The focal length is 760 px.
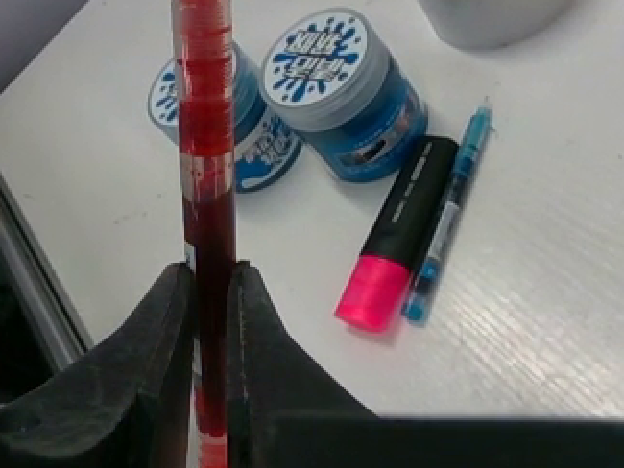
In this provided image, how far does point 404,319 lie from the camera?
35.9 centimetres

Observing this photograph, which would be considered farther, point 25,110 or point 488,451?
point 25,110

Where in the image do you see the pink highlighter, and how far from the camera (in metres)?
(394, 242), 0.362 metres

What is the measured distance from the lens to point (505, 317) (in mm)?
336

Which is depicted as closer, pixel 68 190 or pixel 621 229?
pixel 621 229

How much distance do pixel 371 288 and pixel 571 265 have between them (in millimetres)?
87

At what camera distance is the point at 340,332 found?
0.372 metres

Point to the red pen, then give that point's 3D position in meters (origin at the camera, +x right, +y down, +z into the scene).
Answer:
[204,60], at (-0.017, -0.028, 0.120)

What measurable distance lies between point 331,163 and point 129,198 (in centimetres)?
16.7

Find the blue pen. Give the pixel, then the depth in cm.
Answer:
(452,204), 36.6 cm

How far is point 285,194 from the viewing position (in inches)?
17.00

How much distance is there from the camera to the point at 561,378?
313 mm

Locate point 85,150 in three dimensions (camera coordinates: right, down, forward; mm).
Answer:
(-171, -63, 552)

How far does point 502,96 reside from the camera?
39.1 centimetres

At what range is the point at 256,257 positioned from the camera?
0.420m

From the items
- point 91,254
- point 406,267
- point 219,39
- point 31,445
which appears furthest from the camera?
point 91,254

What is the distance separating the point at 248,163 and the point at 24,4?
1.268ft

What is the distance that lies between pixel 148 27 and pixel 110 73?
48 millimetres

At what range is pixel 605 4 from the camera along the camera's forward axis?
0.385 metres

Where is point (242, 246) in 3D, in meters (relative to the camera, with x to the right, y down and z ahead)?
(-0.040, 0.007, 0.429)
